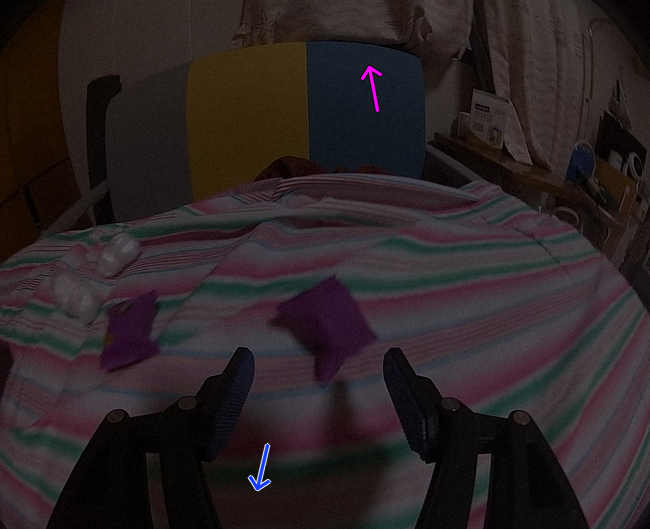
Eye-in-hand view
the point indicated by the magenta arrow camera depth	63 cm
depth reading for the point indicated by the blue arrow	10 cm
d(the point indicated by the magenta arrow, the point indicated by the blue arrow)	92 cm
